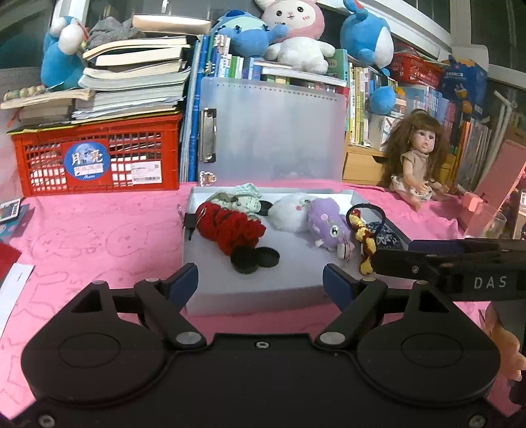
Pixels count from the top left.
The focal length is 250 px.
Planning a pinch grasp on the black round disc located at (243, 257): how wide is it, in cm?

3.0 cm.

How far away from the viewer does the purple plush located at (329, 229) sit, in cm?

30.5 cm.

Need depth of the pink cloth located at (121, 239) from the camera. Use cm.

28.6 cm.

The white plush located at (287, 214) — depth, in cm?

34.0 cm.

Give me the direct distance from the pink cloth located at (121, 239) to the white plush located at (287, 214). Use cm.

23.1 cm.

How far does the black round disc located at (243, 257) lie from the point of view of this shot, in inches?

10.5 in.

